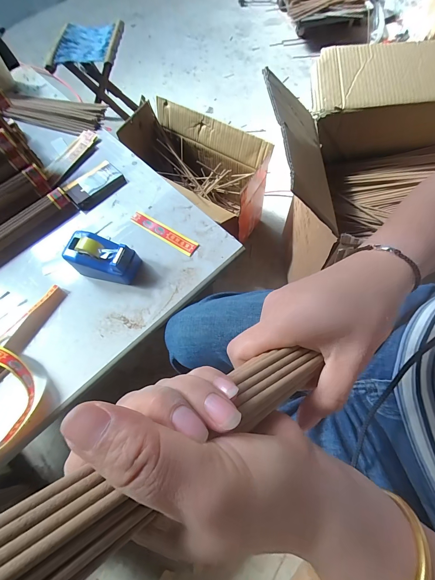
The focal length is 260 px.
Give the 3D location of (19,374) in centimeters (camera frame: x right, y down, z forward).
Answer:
(-26.0, 11.0, 34.6)

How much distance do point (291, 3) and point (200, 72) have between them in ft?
1.70

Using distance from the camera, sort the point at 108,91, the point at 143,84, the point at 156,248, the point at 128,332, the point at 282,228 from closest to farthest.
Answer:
the point at 128,332 < the point at 156,248 < the point at 282,228 < the point at 108,91 < the point at 143,84

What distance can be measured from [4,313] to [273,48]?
166.3 centimetres

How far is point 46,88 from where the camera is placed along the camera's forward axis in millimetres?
637

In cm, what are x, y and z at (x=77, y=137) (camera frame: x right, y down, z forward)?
(-29.0, -31.4, 54.7)

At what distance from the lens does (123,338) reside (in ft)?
1.28

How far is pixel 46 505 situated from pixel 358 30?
6.680 ft

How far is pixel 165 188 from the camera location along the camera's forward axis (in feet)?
1.60

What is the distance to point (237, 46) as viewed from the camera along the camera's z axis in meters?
1.38

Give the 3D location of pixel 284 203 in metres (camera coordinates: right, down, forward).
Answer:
(0.244, -0.317, 0.963)

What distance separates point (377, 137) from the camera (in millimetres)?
605

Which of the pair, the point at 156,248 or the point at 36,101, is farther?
the point at 36,101

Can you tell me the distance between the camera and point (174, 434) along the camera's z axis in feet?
0.32

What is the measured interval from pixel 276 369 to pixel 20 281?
458mm

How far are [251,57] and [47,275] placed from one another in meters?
1.53

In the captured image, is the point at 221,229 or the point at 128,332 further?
the point at 221,229

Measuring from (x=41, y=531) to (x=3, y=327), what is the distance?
43.0cm

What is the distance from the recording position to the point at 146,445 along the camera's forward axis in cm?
8.8

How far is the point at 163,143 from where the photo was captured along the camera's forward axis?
2.712 feet

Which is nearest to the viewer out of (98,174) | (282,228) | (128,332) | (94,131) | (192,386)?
(192,386)

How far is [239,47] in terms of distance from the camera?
1377mm
